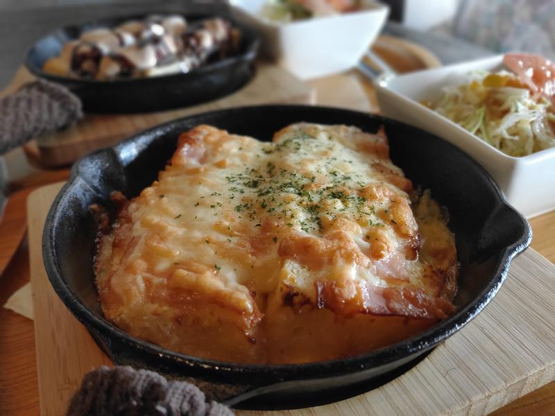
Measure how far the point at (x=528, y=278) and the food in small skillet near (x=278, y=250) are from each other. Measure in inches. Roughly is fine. 4 in
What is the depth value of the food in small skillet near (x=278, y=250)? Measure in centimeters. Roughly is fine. 27 cm
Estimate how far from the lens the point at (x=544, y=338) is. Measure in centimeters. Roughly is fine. 27 cm
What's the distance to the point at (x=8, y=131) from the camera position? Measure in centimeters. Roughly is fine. 40 cm
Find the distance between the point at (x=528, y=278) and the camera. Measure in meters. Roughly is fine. 0.30 m
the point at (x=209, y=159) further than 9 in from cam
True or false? true
